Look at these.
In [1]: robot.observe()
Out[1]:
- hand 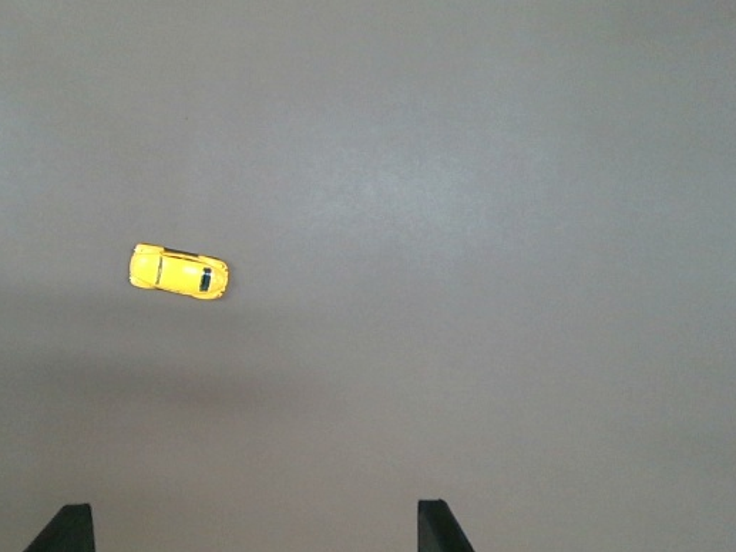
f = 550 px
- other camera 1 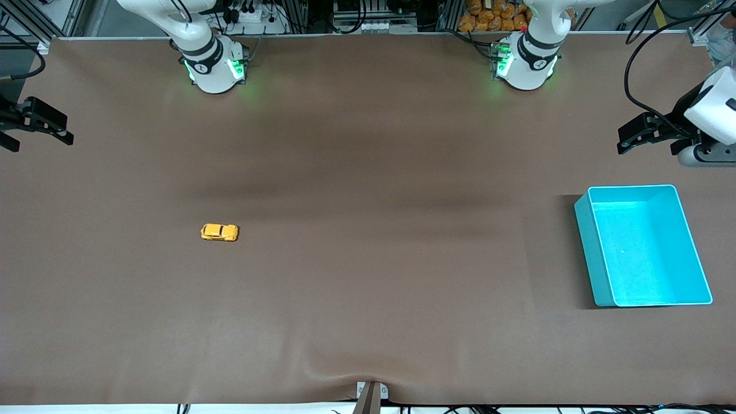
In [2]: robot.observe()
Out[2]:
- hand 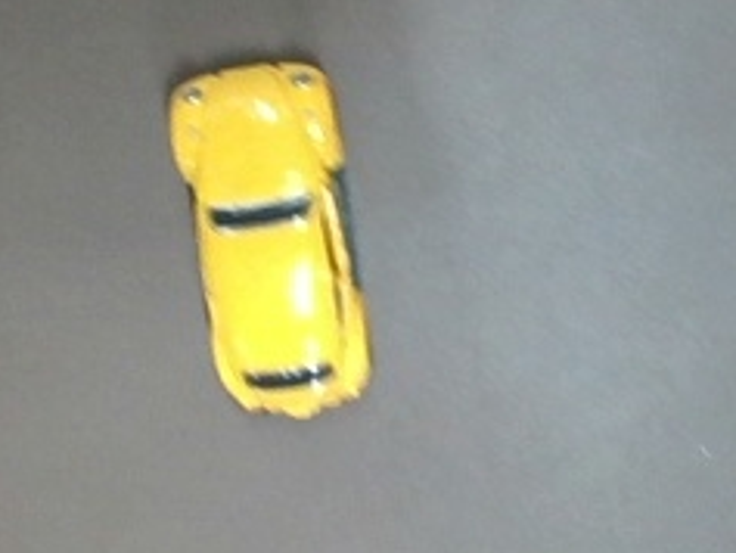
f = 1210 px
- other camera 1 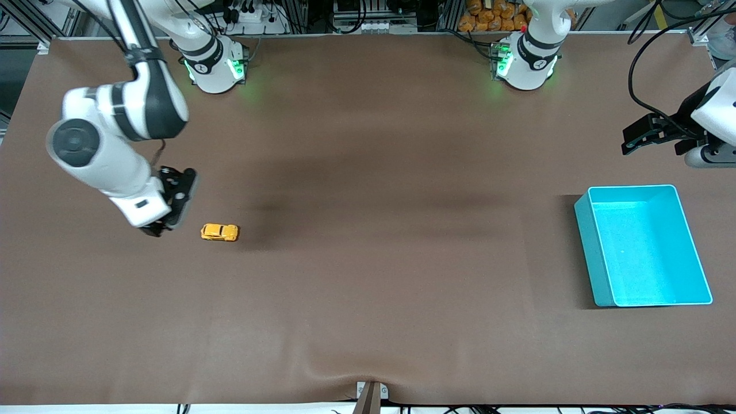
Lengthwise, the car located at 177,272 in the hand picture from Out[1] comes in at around 4.1 inches.
